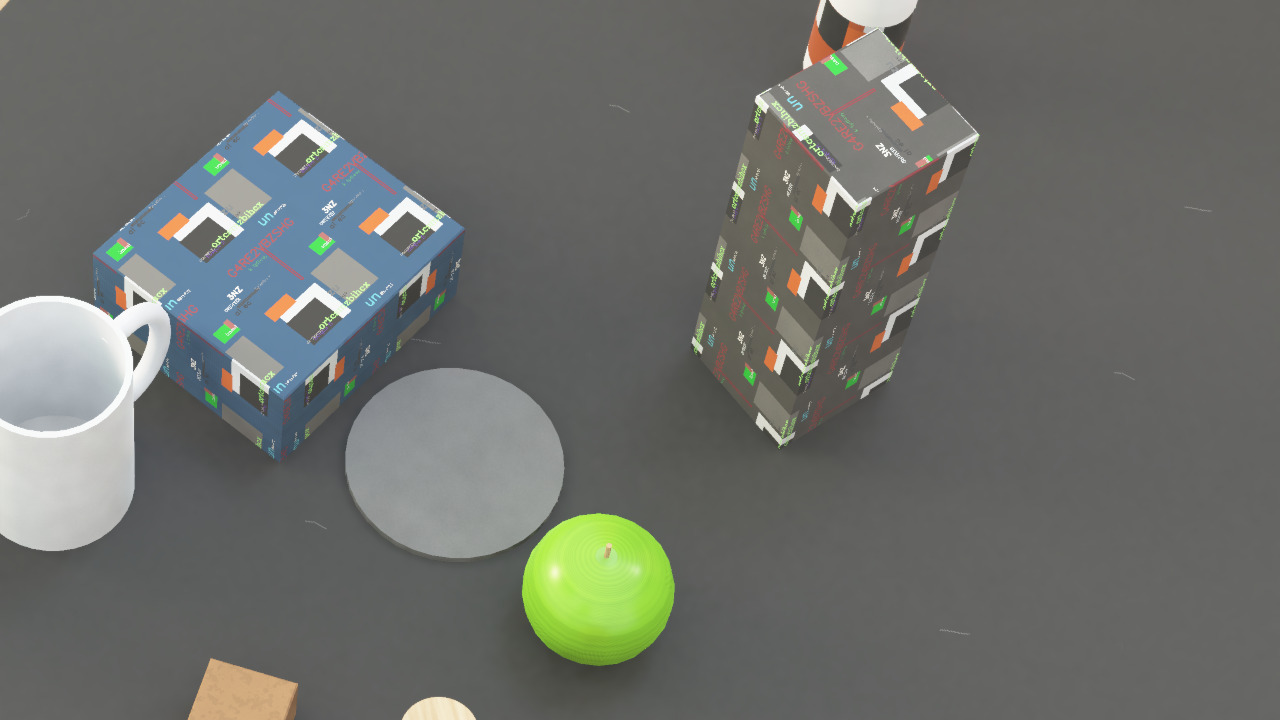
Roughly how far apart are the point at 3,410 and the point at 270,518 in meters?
0.134

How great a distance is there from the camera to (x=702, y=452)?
1.553 meters

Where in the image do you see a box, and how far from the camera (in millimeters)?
(830,235), 1413 millimeters

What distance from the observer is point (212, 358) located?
4.891 feet

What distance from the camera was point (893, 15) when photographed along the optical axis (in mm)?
1613

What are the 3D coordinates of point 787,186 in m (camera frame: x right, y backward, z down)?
(0.066, -1.423, -0.077)

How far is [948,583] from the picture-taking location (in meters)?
1.532

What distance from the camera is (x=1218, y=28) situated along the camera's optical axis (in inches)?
68.34

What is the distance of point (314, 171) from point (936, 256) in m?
0.324

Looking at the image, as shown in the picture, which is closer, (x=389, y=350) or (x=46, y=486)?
(x=46, y=486)

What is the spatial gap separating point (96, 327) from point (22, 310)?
1.32 inches

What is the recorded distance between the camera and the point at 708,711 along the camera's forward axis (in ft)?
4.854

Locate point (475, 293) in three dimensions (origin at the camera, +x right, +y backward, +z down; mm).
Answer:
(-82, -1585, -33)

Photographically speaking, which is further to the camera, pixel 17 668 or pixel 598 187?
pixel 598 187

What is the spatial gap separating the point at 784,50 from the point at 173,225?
0.360 metres

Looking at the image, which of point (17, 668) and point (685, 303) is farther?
point (685, 303)

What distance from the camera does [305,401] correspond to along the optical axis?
4.907 ft

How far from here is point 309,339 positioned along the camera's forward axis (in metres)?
1.489
